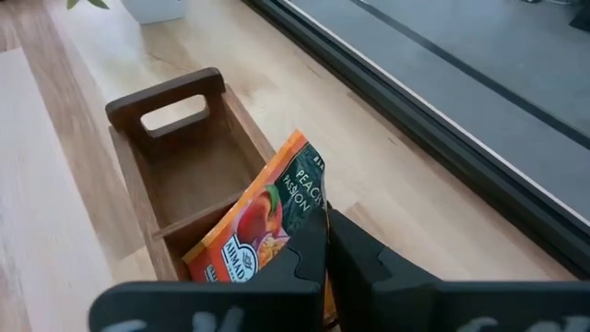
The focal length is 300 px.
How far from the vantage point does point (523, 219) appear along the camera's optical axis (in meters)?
0.196

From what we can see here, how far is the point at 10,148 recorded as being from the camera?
0.227 m

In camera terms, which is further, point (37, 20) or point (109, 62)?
point (37, 20)

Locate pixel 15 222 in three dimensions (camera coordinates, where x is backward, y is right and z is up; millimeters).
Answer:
(-194, -183, -36)

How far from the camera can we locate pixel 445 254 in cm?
18.9

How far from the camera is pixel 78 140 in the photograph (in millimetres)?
233

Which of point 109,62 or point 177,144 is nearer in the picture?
point 177,144

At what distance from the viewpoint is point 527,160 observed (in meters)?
1.272

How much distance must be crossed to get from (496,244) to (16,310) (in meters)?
0.289

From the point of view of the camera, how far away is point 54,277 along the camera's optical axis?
0.577 feet

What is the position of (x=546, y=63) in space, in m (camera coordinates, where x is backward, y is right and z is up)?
(-1.648, 1.392, 0.581)

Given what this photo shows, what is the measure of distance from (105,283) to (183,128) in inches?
4.12

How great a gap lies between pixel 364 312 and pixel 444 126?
203mm

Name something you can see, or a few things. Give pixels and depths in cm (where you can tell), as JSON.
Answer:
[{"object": "orange sachet", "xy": [263, 221]}, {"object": "brown wooden tray", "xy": [138, 199], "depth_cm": 15.2}]

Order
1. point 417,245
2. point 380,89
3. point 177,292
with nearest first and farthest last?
point 177,292 → point 417,245 → point 380,89

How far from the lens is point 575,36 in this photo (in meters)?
1.784

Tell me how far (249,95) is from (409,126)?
5.45 inches

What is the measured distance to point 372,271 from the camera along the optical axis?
63mm
